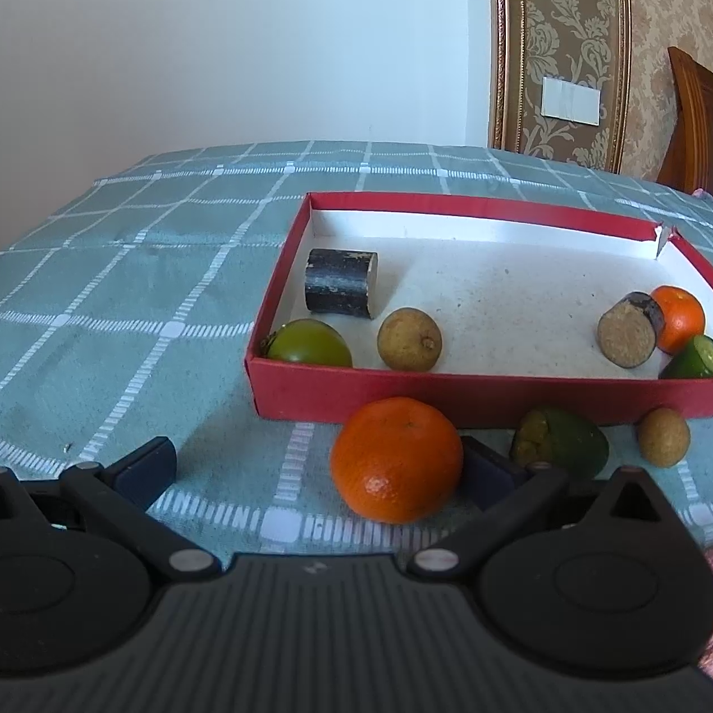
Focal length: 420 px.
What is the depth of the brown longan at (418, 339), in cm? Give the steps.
Actual span ≈ 2.8 cm
Edges: (376, 339), (442, 339)
Span in the image = 442 − 376 = 66 px
Depth = focal length × actual span ÷ span in the image = 420 × 2.8 ÷ 66 = 17.8 cm
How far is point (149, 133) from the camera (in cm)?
71.6
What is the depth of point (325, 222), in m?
0.295
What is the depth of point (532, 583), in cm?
5.0
